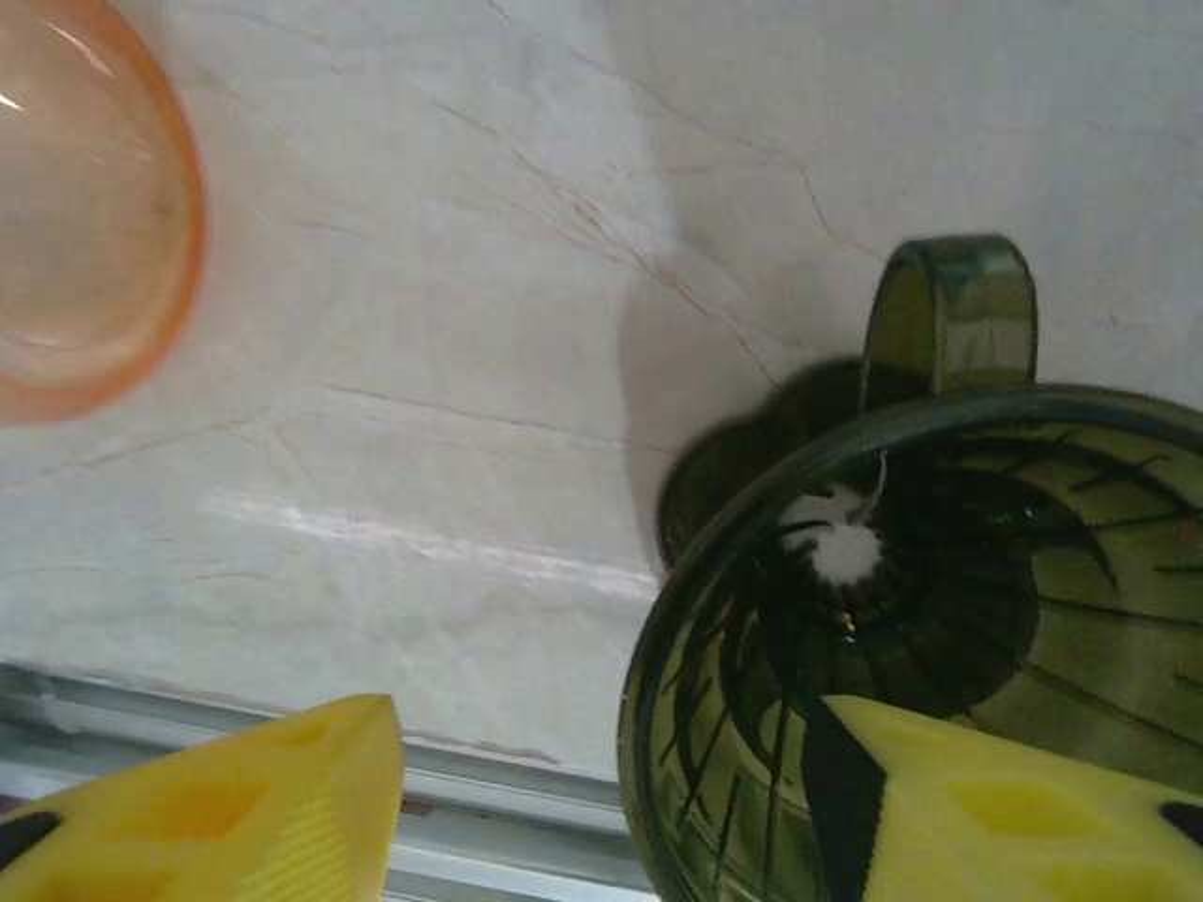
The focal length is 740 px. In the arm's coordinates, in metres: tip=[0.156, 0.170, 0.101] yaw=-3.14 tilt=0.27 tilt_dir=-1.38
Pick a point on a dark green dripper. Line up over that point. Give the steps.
Dark green dripper: pixel (1053, 547)
Going straight down, the gripper lands at: (609, 667)
Error right in the picture ≈ 0.080 m
Error up in the picture ≈ 0.008 m
Picture right, in the arm's axes = (cos(yaw), sin(yaw)) = (cos(-3.14), sin(-3.14)) = (-1.000, -0.002)
Picture up, in the arm's axes = (-sin(yaw), cos(yaw)) = (0.002, -1.000)
Move = error right × picture right + error up × picture up = 0.080 × (-1.000, -0.002) + 0.008 × (0.002, -1.000) = (-0.080, -0.008) m
Target = tip + move = (0.156, 0.170) + (-0.080, -0.008) = (0.076, 0.162) m
Length of the move = √((-0.080)² + (-0.008)²) = 0.080 m
Lined up before the move (within 0.02 m)? 0.080 ≥ 0.02, so no
